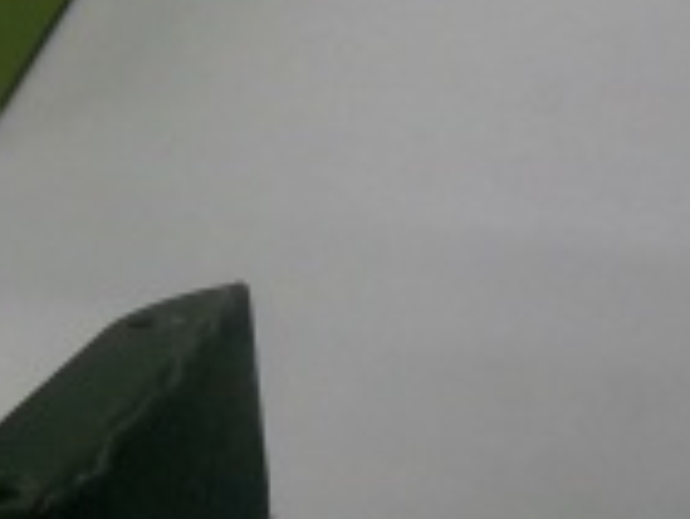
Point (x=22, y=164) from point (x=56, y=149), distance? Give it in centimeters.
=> around 0.8 cm
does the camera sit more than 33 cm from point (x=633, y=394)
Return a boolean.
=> false
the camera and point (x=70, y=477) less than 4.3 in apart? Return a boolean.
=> true
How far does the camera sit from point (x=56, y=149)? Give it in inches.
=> around 10.4 in
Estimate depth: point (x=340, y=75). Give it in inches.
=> around 10.2 in
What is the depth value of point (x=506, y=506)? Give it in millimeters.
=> around 181 mm
